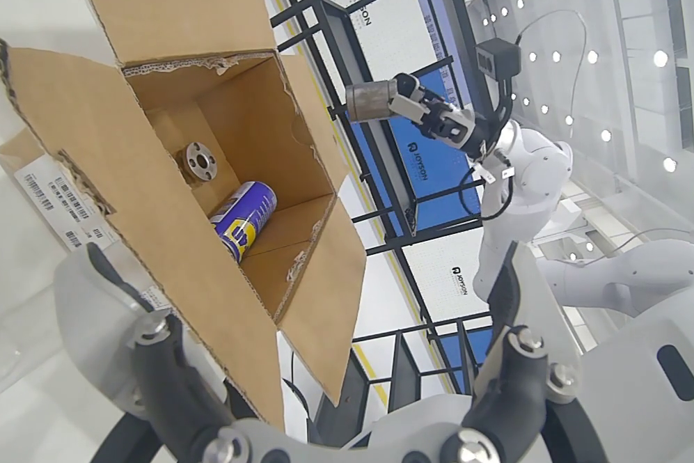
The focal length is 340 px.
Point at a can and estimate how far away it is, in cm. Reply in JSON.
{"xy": [239, 221], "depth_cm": 43.4}
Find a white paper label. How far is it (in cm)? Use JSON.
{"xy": [65, 209], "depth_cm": 26.9}
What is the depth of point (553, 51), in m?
4.952
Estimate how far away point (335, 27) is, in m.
0.972
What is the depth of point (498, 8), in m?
5.295
